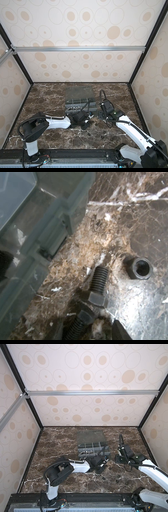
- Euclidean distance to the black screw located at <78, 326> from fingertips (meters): 0.01
